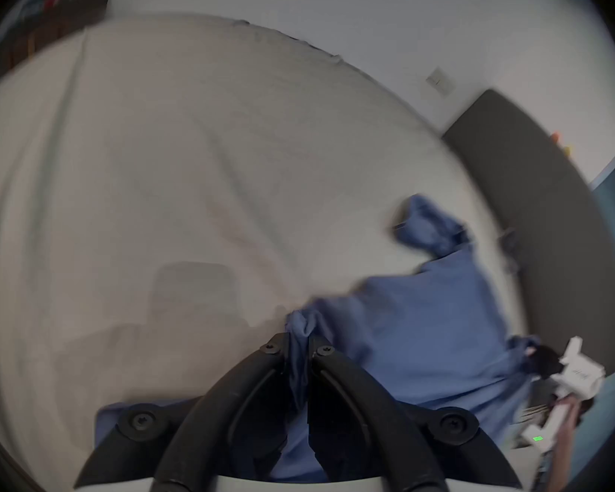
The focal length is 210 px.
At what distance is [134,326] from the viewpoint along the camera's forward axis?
0.085 meters

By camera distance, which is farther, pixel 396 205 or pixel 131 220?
pixel 396 205

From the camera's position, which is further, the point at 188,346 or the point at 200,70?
the point at 200,70

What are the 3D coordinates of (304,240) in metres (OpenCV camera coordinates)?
(-0.002, -0.004, 0.168)

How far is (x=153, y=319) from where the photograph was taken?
93 millimetres

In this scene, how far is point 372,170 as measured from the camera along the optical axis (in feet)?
0.917

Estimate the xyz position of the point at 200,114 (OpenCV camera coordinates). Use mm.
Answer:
(-107, -133, 170)

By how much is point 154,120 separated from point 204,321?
0.184m

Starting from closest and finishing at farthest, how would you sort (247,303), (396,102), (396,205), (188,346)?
(188,346), (247,303), (396,205), (396,102)

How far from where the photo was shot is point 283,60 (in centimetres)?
35.4

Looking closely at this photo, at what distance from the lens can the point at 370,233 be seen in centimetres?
21.5

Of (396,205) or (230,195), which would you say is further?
(396,205)

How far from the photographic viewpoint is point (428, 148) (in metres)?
0.569

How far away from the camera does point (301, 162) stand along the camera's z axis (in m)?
0.208

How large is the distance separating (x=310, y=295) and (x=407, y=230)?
146mm

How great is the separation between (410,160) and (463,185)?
1.416 feet

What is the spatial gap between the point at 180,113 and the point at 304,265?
0.191 m

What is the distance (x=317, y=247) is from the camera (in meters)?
0.172

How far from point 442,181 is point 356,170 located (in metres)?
0.362

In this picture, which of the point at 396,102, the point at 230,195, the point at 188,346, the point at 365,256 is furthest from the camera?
the point at 396,102

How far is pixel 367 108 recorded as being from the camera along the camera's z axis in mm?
427

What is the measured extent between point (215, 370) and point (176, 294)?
0.048 m

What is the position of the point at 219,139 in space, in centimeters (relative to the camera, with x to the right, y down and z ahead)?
(-8.0, -9.8, 16.8)
